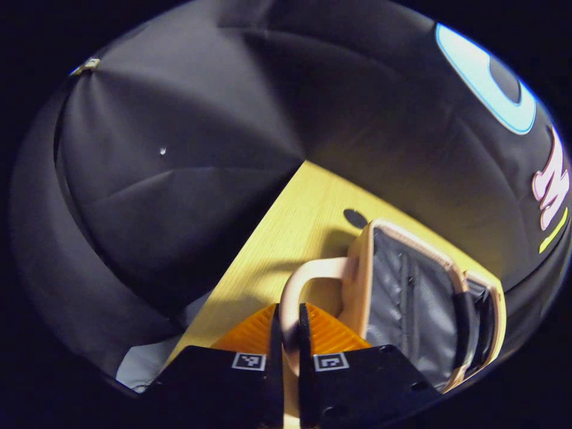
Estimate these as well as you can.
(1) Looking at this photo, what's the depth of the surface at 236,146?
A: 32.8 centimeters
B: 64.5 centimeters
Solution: A: 32.8 centimeters
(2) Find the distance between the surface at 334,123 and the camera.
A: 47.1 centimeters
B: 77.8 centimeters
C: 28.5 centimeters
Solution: C: 28.5 centimeters
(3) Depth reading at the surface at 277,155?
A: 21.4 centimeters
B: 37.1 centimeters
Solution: B: 37.1 centimeters
